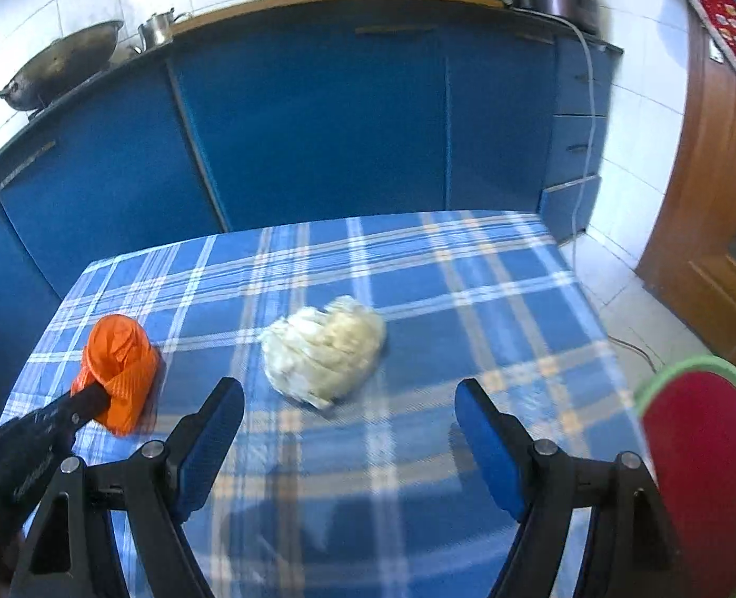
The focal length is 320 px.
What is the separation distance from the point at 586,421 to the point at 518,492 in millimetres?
117

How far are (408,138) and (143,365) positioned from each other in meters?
0.565

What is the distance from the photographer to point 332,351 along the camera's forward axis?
0.497ft

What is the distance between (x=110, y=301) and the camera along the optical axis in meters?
0.264

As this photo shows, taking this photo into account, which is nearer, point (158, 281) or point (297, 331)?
point (297, 331)

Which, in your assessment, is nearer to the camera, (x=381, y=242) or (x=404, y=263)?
(x=404, y=263)

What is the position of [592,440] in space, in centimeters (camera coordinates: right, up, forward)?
(12.3, -7.6, 13.2)

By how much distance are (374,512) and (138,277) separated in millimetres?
321

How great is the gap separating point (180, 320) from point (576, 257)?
48.76 inches

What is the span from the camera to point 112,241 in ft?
1.376

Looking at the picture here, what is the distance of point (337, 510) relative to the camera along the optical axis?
5.11 inches

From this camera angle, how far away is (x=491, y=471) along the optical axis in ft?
0.262

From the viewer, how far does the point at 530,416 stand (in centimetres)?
15.0

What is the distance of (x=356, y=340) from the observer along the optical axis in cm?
16.5

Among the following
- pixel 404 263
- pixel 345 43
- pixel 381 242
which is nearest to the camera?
pixel 404 263

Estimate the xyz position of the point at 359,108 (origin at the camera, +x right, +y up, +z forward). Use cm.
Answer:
(-1.1, 32.2, 48.0)

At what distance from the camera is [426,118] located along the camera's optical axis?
54.2 centimetres
